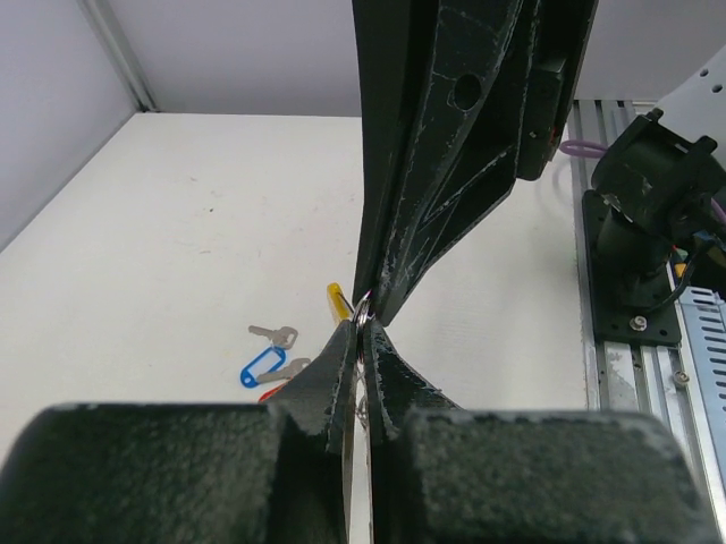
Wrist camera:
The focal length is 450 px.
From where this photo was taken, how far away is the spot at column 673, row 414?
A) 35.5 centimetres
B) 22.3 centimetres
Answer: A
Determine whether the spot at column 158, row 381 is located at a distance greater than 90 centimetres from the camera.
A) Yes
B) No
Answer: B
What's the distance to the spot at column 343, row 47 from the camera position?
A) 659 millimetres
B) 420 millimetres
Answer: A
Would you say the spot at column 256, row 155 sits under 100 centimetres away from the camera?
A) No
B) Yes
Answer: B
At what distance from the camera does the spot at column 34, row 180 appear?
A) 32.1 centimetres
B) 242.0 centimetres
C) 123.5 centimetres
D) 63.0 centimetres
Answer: D
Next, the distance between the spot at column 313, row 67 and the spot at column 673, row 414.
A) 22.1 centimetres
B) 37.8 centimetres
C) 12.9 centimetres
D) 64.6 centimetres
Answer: D
